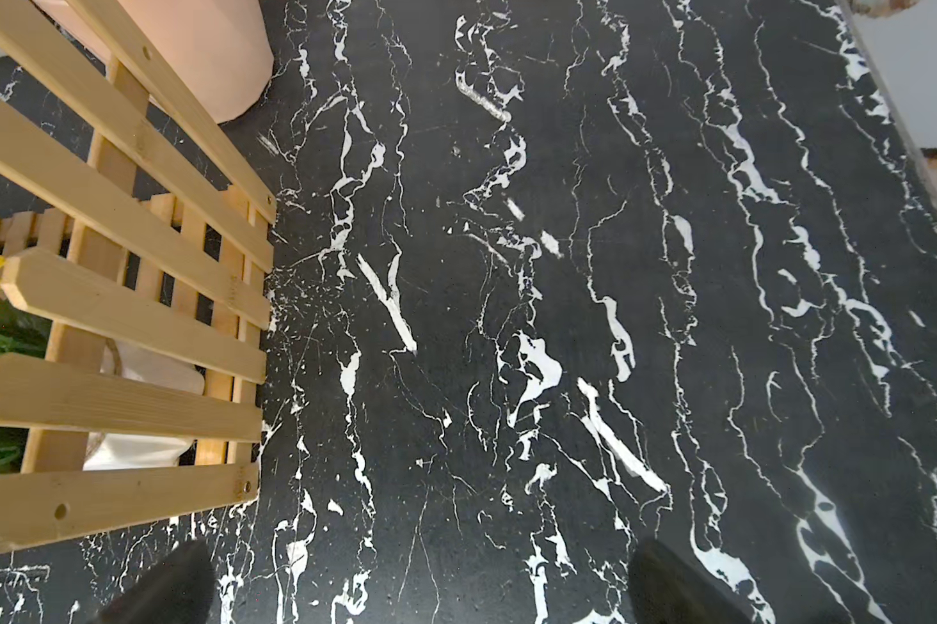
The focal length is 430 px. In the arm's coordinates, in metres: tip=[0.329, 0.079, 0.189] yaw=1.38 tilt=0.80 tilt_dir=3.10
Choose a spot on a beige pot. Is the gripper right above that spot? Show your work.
Beige pot: pixel (170, 15)
Spot straight below the gripper: (465, 504)
Gap right in the image: about -0.171 m
Gap up in the image: about 0.268 m
Image right, in the arm's axes = (cos(yaw), sin(yaw)) = (cos(1.38), sin(1.38)) = (0.190, 0.982)
Image up, in the arm's axes = (-sin(yaw), cos(yaw)) = (-0.982, 0.190)
Move = gap right * image right + gap up * image up = -0.171 * (0.190, 0.982) + 0.268 * (-0.982, 0.190) = (-0.296, -0.117) m
Target = tip + move = (0.329, 0.079) + (-0.296, -0.117) = (0.033, -0.038) m
Distance to move = sqrt((-0.296)^2 + (-0.117)^2) = 0.318 m
Lined up (within 0.02 m)? 0.318 >= 0.02, so no
